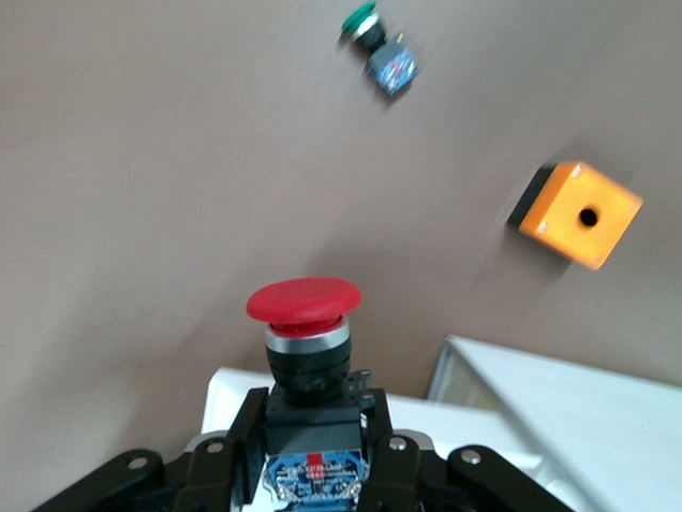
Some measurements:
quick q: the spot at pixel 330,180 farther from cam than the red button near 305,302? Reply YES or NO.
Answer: YES
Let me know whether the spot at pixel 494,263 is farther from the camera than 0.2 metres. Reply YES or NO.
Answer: YES
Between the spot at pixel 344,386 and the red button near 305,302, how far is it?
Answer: about 0.036 metres
